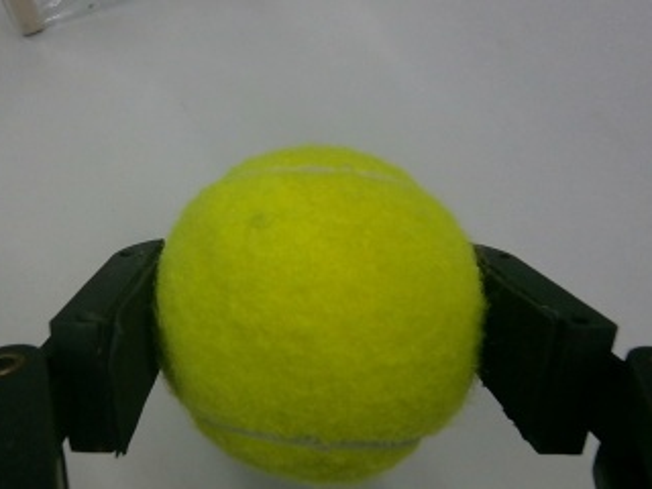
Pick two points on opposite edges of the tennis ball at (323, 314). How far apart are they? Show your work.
Actual size: about 5.8 cm
Edge pixels: (157, 314), (479, 314)
Size in pixels = 479 - 157 = 322 px
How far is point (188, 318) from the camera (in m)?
0.08
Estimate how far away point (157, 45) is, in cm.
21.1
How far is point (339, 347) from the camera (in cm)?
6.7
